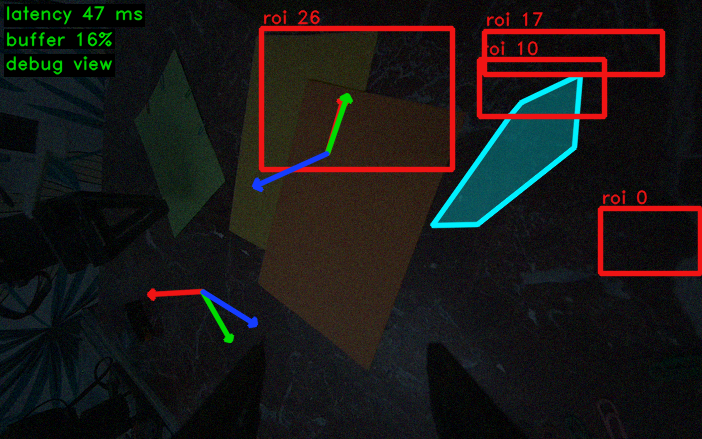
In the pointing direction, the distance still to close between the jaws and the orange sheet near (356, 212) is 134 millimetres.
